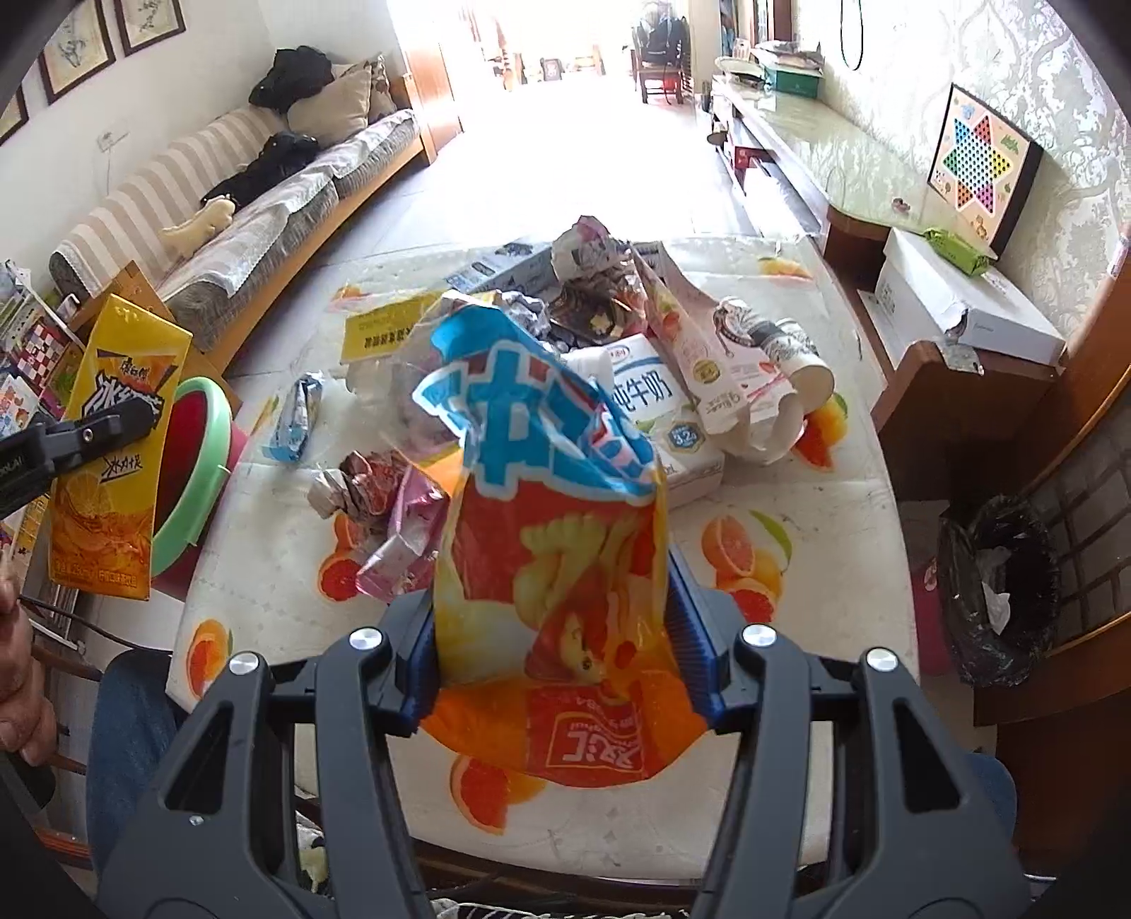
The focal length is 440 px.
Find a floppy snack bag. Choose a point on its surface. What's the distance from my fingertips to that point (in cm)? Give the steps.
Where the fingertips would meet: at (566, 563), depth ≈ 12.9 cm
Floppy snack bag: at (559, 678), depth ≈ 8.4 cm
Forward = object depth - fingertip depth = 8.4 - 12.9 = -4.5 cm
Right of the fingertips ≈ -0.2 cm
Down from the fingertips ≈ 1.4 cm
Total distance = √(forward² + right² + down²) = √((-4.5)² + (-0.2)² + 1.4²) = 4.7 cm
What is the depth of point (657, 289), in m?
0.257
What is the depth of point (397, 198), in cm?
176.1
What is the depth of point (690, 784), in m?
0.161
